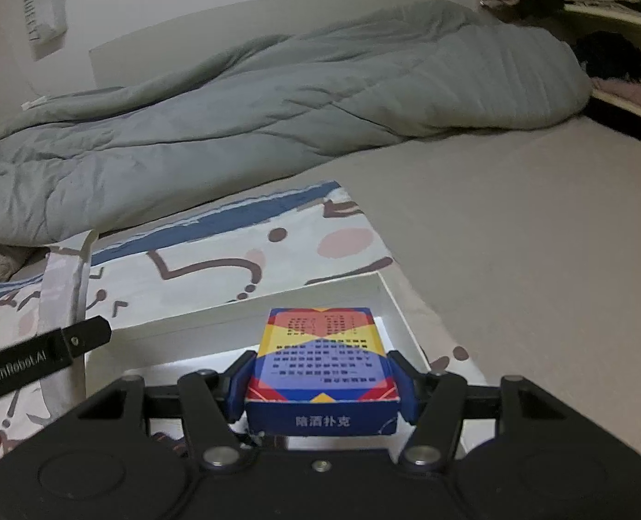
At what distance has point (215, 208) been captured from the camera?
536 mm

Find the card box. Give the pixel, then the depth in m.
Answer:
(323,363), 0.123 m

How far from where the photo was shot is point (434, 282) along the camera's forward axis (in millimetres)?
350

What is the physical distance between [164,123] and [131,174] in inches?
4.87

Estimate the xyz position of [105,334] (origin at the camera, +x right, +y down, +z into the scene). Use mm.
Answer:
(-126, 43, 169)

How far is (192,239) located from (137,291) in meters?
0.111

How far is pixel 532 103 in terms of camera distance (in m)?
0.652

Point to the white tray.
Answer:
[392, 294]

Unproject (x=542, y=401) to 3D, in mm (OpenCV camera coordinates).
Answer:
(57, 36, 69)

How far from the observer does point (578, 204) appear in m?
0.420

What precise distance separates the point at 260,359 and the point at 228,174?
0.514m

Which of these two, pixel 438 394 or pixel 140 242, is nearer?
pixel 438 394

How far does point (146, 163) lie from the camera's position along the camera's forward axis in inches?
22.26

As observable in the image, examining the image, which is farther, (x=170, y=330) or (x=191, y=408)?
(x=170, y=330)

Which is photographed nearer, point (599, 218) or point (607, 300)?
point (607, 300)

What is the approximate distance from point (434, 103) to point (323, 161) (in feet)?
0.870

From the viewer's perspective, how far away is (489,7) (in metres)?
0.927

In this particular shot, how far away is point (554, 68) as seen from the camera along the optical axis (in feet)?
2.146

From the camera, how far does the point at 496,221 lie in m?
0.418
